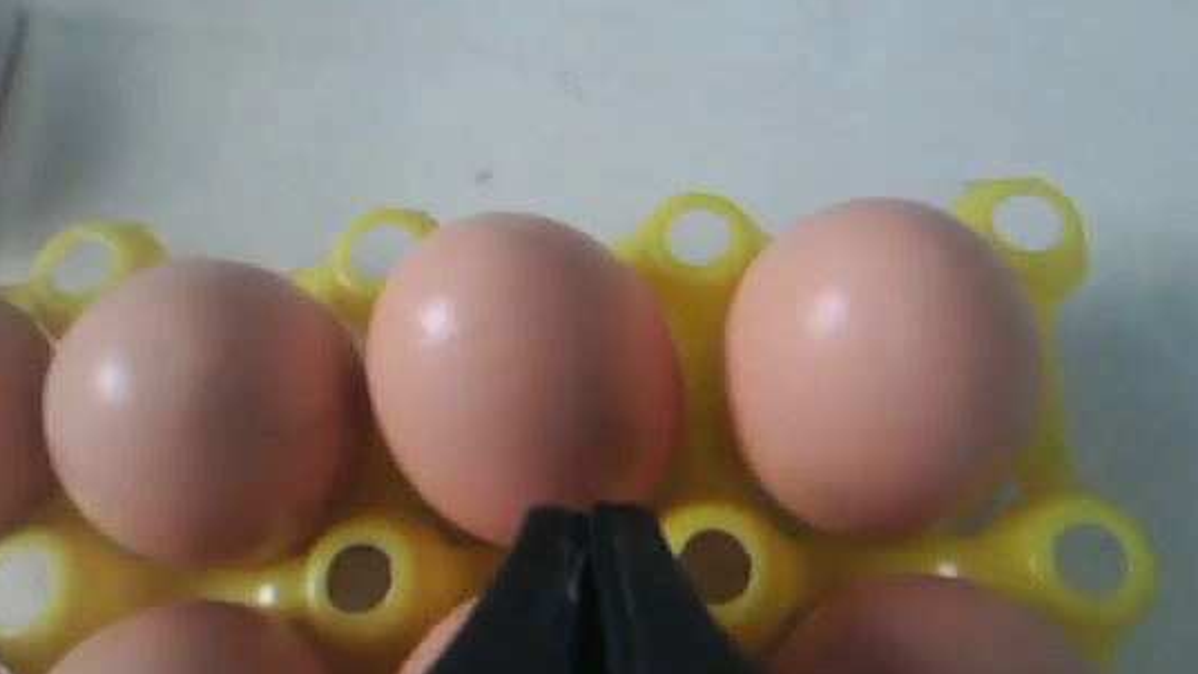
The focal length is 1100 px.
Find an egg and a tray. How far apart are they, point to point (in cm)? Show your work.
Egg: at (523, 360), depth: about 13.1 cm
Tray: at (255, 581), depth: about 15.0 cm
Difference across the image: about 4.9 cm
Depth difference = 15.0 - 13.1 = 1.9 cm
Distance = sqrt(difference across the image^2 + depth difference^2) = sqrt(4.9^2 + 1.9^2) = 5.3 cm
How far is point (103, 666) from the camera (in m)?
0.13
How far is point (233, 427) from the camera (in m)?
0.14
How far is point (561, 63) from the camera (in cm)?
22.7
